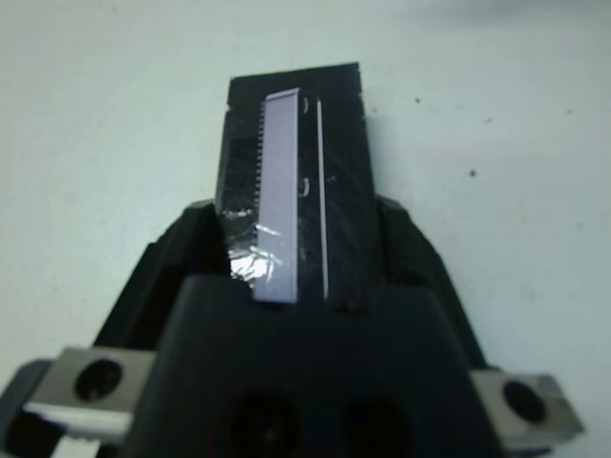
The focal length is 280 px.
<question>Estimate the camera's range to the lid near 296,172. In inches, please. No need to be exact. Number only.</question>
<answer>4</answer>
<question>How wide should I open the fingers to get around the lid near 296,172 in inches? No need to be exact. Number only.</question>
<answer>2</answer>
